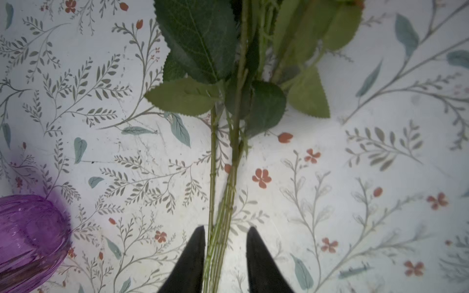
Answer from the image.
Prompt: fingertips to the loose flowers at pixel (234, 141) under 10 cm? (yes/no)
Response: Yes

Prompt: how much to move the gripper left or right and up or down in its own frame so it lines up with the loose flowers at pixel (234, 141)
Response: 0.9 cm right, 2.4 cm up

